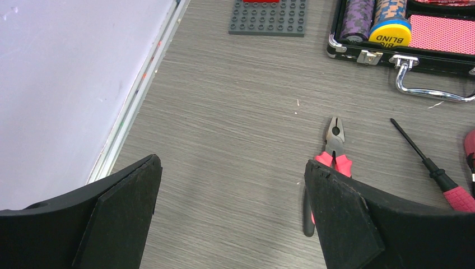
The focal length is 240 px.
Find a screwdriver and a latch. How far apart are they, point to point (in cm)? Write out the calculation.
Screwdriver: pixel (460, 200), depth: about 27.2 cm
Latch: pixel (368, 58), depth: about 33.7 cm
Gap in the image plane: about 19.4 cm
Depth gap = 33.7 - 27.2 = 6.5 cm
Distance = sqrt(gap in the image plane^2 + depth gap^2) = sqrt(19.4^2 + 6.5^2) = 20.5 cm
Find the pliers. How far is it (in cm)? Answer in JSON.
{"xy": [334, 152], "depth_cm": 31.6}
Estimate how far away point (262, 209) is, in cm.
31.7
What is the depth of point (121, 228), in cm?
9.8
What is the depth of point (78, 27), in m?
0.328
